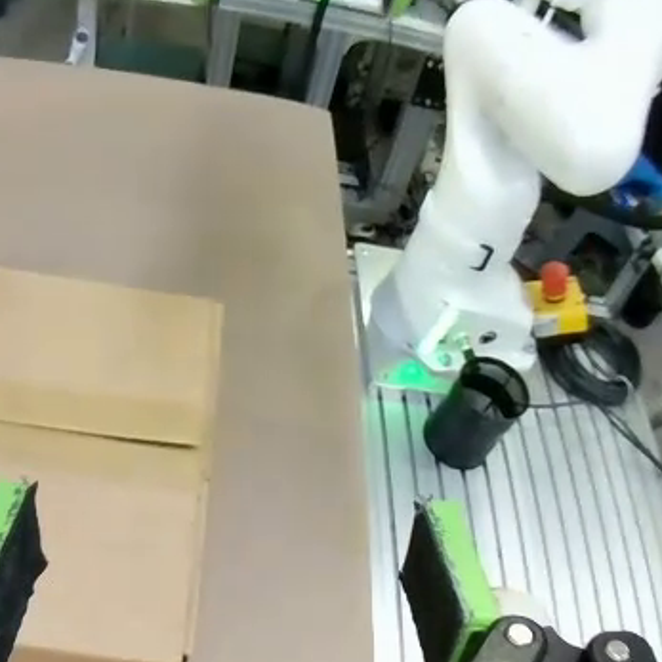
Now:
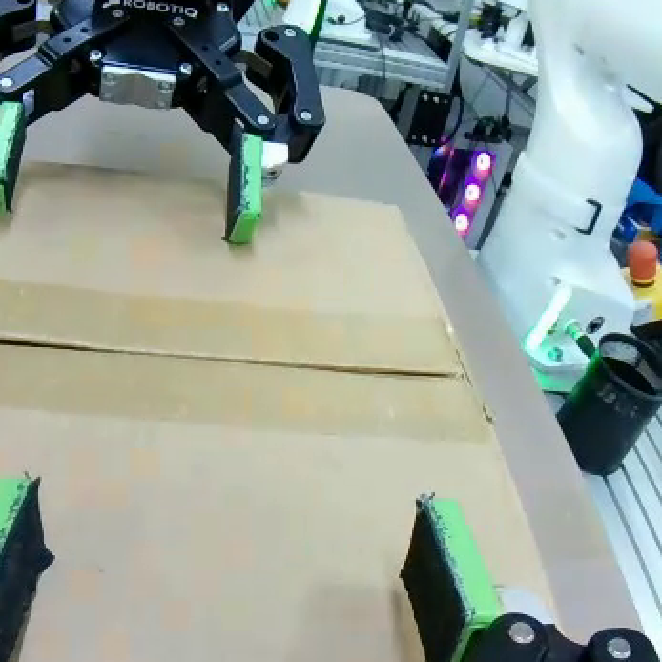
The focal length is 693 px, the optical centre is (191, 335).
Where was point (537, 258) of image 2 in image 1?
[429, 283]
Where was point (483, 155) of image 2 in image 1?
hidden
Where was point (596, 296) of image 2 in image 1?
[486, 317]
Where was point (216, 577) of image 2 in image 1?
hidden
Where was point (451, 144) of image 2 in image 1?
hidden
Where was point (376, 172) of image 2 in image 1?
[297, 205]
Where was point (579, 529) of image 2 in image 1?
[347, 531]
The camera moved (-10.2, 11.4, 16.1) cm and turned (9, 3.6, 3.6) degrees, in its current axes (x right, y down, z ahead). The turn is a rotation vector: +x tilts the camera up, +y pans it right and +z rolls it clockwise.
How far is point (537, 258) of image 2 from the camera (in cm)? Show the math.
Match in image 1: (429, 283)
Lens distortion: too large to triangulate
Depth by eye ≈ 58.4 cm
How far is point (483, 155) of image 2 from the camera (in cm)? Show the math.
Match in image 1: hidden, so can't triangulate
Depth by eye ≈ 192.4 cm
